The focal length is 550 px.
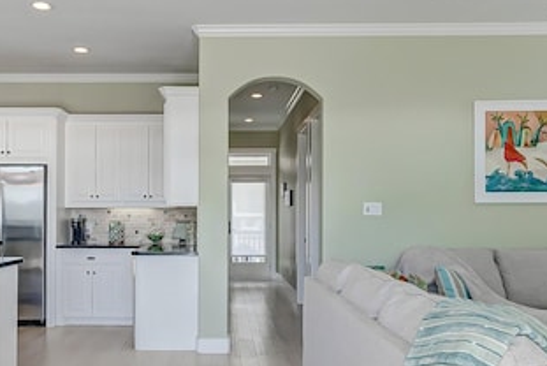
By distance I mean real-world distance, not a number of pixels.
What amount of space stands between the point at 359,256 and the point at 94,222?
3.32 m

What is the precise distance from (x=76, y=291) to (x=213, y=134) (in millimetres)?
2560

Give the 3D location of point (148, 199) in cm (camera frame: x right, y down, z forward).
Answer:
(-146, 20, 626)

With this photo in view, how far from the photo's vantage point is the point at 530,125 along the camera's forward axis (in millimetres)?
4997

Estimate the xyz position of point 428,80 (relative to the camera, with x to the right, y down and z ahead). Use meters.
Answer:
(1.32, -0.89, 4.97)

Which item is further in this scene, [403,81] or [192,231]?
[192,231]

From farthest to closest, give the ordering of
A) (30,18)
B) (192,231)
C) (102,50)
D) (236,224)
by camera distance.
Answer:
(236,224) > (192,231) > (102,50) > (30,18)

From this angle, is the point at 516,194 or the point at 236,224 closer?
the point at 516,194

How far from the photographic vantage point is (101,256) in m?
5.95

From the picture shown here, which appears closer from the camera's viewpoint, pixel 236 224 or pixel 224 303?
pixel 224 303

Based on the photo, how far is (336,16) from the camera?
4.64 meters

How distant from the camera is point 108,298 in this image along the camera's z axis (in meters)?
5.91

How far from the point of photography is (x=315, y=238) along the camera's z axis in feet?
21.5

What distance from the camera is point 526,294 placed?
4.48 m

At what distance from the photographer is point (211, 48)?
4823 millimetres

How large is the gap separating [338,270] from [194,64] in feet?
11.7

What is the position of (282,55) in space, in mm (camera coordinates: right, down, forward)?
(57, -1109, 4872)

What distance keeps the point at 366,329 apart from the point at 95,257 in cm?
454

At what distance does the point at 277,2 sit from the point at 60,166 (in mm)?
3239

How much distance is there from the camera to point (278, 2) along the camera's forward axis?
14.0 ft

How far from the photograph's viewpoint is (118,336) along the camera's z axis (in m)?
5.37

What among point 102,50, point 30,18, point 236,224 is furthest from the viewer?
point 236,224

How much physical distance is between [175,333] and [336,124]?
2351mm
